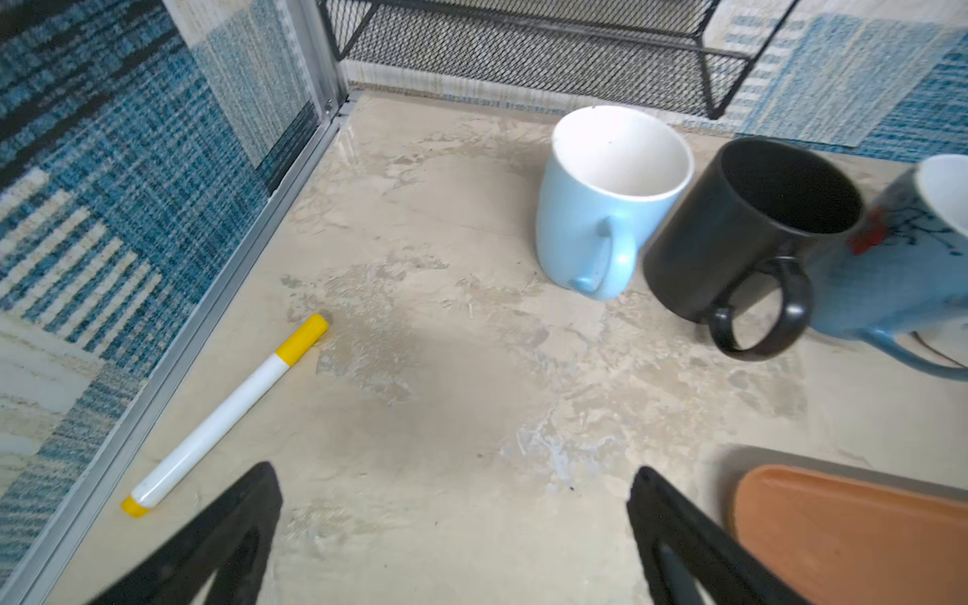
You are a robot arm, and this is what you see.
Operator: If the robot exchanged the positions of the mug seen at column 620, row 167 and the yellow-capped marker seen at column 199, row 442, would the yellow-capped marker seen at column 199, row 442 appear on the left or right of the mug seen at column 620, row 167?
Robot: right
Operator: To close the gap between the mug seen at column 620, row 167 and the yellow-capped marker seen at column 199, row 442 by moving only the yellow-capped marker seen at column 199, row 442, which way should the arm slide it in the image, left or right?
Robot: right
